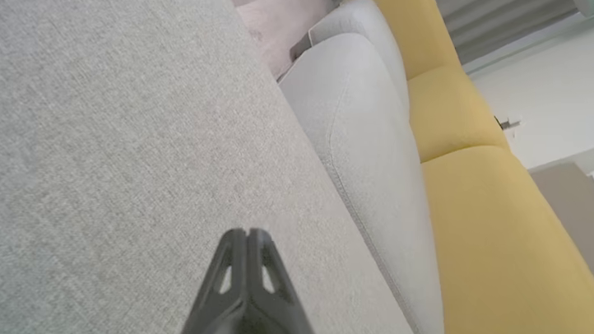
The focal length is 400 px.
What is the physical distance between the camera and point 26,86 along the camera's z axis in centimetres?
14.2

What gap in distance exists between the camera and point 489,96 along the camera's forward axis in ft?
9.161

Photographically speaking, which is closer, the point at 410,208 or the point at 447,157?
the point at 410,208

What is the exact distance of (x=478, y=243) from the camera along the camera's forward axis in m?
1.158

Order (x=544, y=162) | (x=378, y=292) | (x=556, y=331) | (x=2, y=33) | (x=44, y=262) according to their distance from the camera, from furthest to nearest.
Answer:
(x=544, y=162), (x=556, y=331), (x=378, y=292), (x=2, y=33), (x=44, y=262)

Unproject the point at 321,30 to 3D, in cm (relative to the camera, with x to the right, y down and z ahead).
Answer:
(9.6, -58.1, 182.5)

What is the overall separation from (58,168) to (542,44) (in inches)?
141.96

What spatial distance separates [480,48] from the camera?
3.557m

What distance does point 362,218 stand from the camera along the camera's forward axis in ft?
2.130

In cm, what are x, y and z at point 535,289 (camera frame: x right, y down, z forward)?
(53.6, 28.0, 94.3)

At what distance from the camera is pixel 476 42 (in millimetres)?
3546

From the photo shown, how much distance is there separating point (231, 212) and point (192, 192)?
0.103 ft

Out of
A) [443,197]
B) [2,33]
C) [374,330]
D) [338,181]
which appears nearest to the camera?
[2,33]

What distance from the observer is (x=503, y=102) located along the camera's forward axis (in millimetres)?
2611

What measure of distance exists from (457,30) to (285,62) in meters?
2.318

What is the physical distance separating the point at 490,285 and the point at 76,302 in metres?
1.056

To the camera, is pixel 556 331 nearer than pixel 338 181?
No

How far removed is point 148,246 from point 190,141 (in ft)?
0.240

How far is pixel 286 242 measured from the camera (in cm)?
26.7

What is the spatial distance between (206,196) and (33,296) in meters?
0.105

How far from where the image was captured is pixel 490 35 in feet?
11.518

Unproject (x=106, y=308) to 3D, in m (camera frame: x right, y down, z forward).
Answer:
(-0.069, 0.051, 0.134)

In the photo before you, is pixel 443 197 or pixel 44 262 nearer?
pixel 44 262
